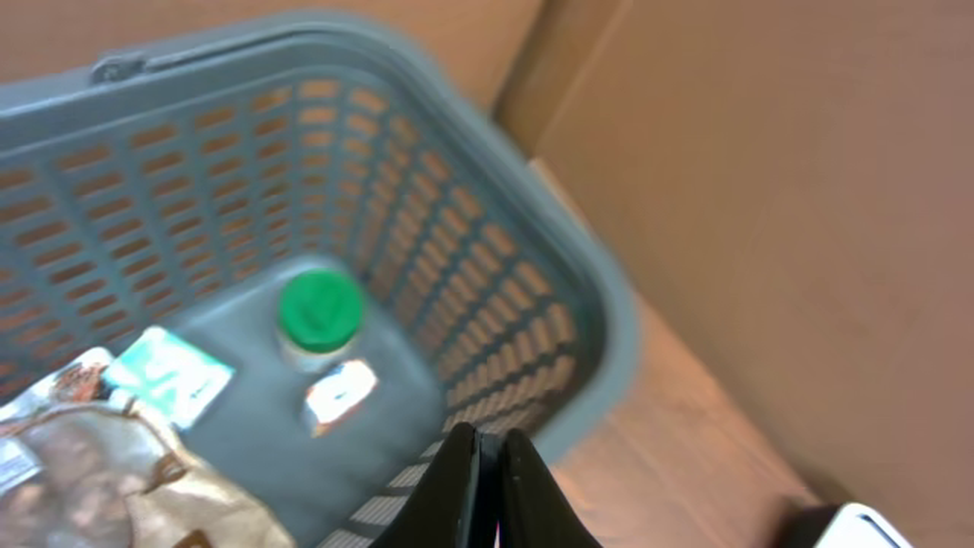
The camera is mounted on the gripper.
how wide would u say the green-lidded jar is
Answer in meters. 0.062
